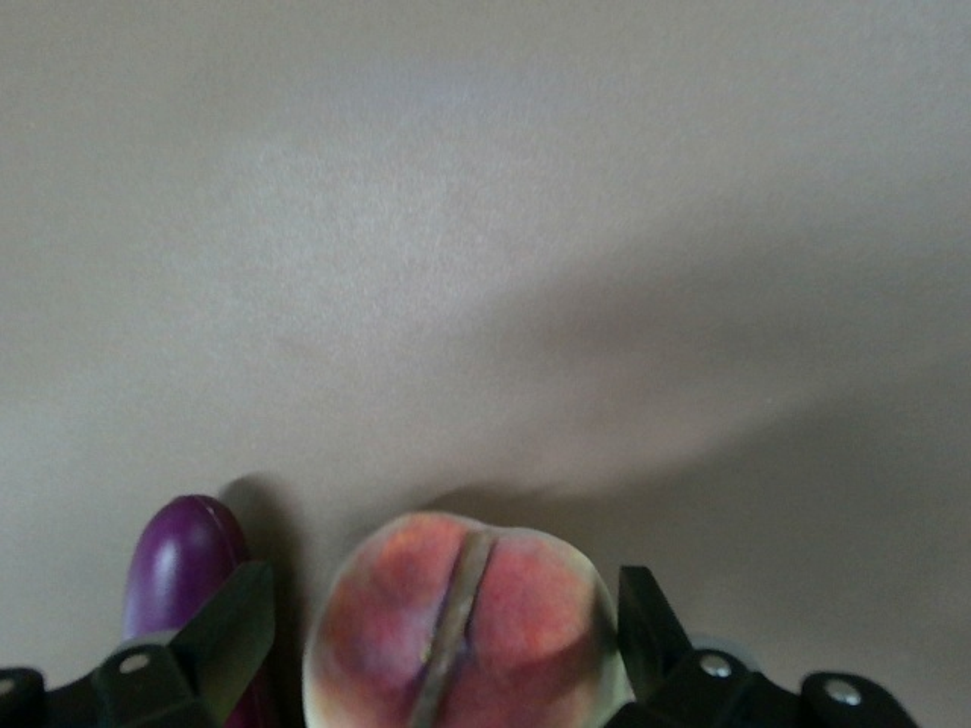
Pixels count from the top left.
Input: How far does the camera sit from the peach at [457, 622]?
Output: 13.3 cm
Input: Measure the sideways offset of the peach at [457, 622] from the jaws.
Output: right: 0.3 cm
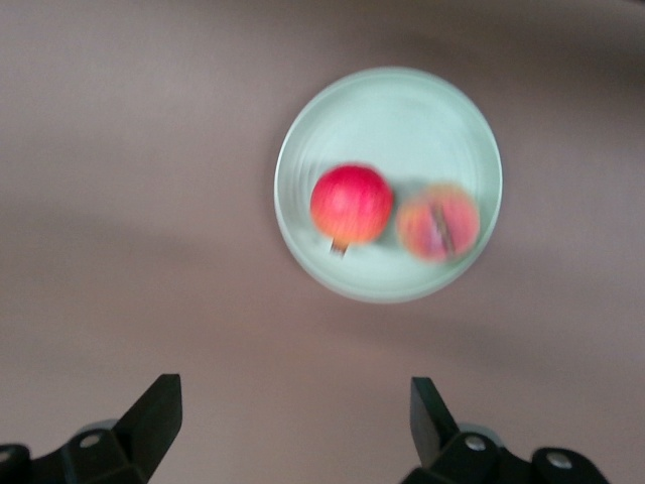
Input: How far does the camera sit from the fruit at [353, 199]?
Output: 35.9 cm
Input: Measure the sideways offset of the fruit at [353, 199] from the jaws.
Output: right: 3.9 cm
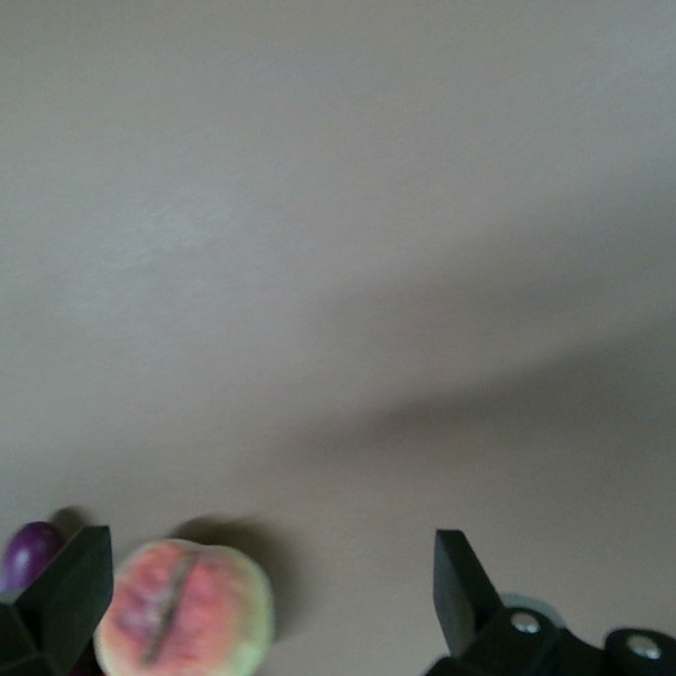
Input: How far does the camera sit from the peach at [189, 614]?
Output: 24.6 cm
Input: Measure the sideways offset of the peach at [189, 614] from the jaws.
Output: left: 4.5 cm
